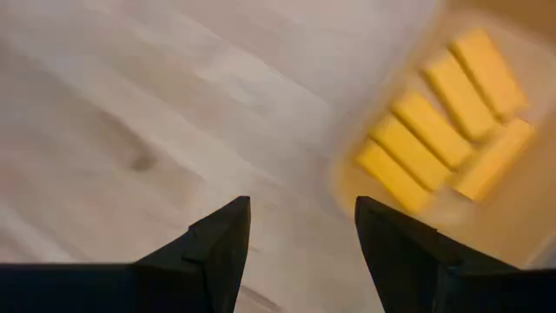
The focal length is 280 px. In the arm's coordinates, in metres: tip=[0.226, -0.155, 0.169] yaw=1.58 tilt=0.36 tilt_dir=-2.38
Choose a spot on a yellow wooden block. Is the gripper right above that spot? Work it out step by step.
Yellow wooden block: pixel (429, 125)
Where the gripper would land: (335, 160)
Error right in the image ≈ 0.082 m
Error up in the image ≈ 0.034 m
Image right, in the arm's axes = (cos(yaw), sin(yaw)) = (cos(1.58), sin(1.58)) = (-0.009, 1.000)
Image up, in the arm's axes = (-sin(yaw), cos(yaw)) = (-1.000, -0.009)
Move = error right * image right + error up * image up = 0.082 * (-0.009, 1.000) + 0.034 * (-1.000, -0.009) = (-0.035, 0.082) m
New position = tip + move = (0.226, -0.155) + (-0.035, 0.082) = (0.191, -0.073) m
Length of the move = sqrt((-0.035)^2 + 0.082^2) = 0.089 m
Lined up (within 0.02 m)? 0.089 >= 0.02, so no
